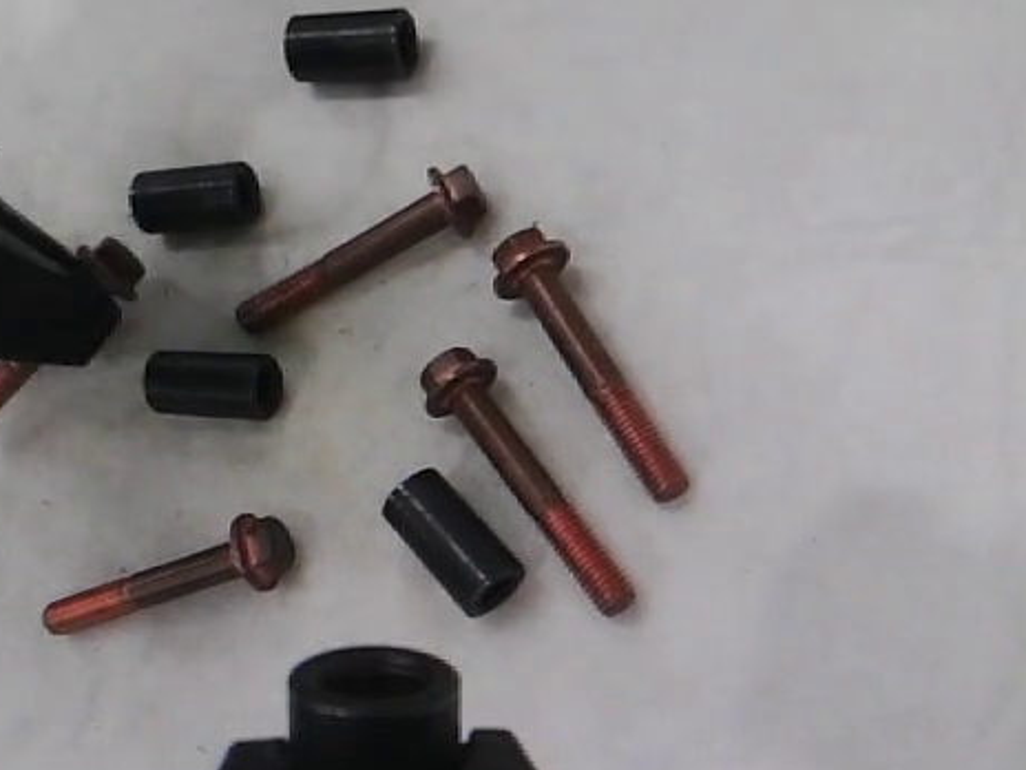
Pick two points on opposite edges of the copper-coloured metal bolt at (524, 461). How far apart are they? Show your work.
Actual size ≈ 7.1 cm
Endpoints: (435, 358), (632, 586)
Apparent size = sqrt((632 - 435)^2 + (586 - 358)^2) = 301 px
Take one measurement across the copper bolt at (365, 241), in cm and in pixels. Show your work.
Actual size ≈ 6.7 cm
Endpoints: (255, 294), (479, 188)
Apparent size = sqrt((479 - 255)^2 + (294 - 188)^2) = 248 px
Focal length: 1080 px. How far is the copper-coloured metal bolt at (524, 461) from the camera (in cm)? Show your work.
Depth = focal length * actual size / apparent size = 1080 * 7.1 / 301 = 25.5 cm
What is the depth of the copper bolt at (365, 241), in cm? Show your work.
Depth = focal length * actual size / apparent size = 1080 * 6.7 / 248 = 29.2 cm
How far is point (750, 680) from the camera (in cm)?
23.9
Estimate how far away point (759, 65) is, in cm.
27.5
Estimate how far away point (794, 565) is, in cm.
24.2
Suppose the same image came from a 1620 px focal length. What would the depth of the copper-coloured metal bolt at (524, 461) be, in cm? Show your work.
Depth = focal length * actual size / apparent size = 1620 * 7.1 / 301 = 38.2 cm
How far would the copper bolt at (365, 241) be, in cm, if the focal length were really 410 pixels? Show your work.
Depth = focal length * actual size / apparent size = 410 * 6.7 / 248 = 11.1 cm
